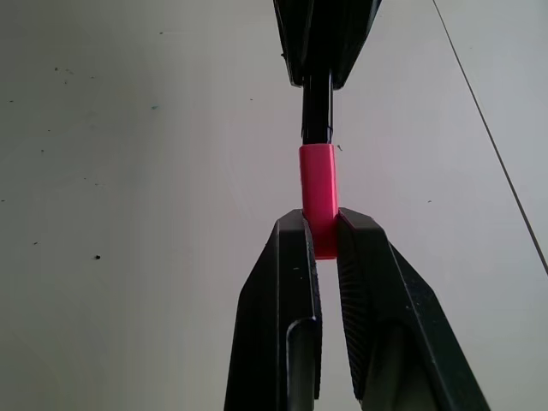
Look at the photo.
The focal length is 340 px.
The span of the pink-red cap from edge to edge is 0.010 m.
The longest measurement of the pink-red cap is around 0.033 m.
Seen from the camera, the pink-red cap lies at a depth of 0.097 m.
